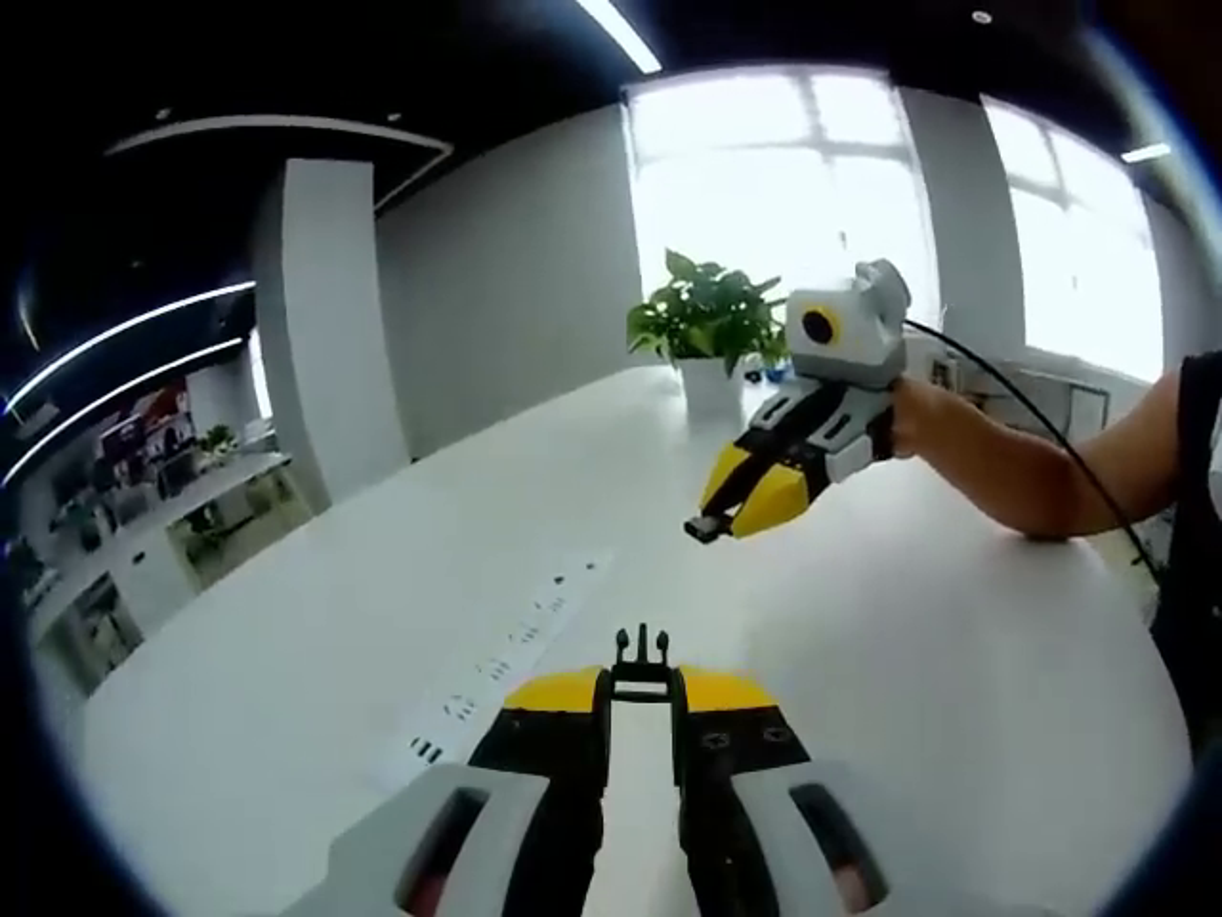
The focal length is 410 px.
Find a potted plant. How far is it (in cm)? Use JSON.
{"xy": [711, 323], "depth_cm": 76.6}
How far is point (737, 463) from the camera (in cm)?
23.6
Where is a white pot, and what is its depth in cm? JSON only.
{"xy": [715, 392], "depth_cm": 84.3}
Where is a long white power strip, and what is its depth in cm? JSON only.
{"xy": [434, 734], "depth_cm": 20.9}
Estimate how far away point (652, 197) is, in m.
2.00
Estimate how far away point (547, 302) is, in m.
2.37
